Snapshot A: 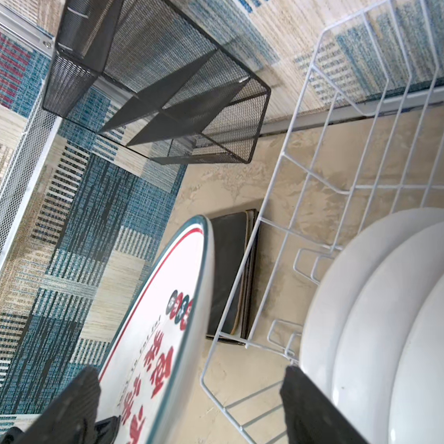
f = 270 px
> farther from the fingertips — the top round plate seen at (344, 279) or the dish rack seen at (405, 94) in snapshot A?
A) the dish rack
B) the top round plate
A
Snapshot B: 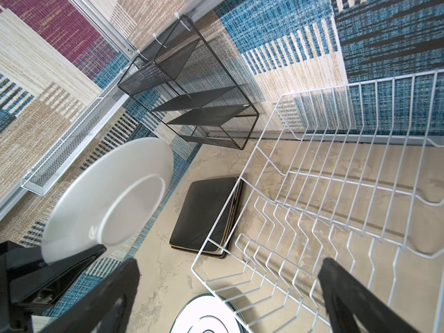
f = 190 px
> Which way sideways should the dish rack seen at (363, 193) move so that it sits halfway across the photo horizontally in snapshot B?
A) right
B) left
B
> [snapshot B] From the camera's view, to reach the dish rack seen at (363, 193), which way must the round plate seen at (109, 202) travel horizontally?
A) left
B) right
B
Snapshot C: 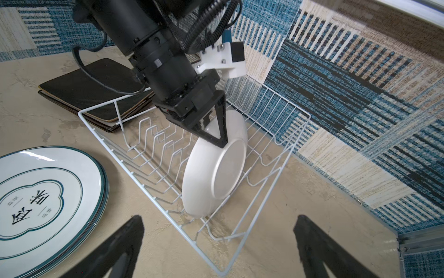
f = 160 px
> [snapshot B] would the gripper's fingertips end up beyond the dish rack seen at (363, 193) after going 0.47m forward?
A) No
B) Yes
B
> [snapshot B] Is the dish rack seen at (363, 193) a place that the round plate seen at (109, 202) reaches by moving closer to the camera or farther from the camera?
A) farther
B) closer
A
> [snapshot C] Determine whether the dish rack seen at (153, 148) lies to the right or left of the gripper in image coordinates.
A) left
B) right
A
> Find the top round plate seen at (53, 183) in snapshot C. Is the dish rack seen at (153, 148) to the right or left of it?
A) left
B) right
B
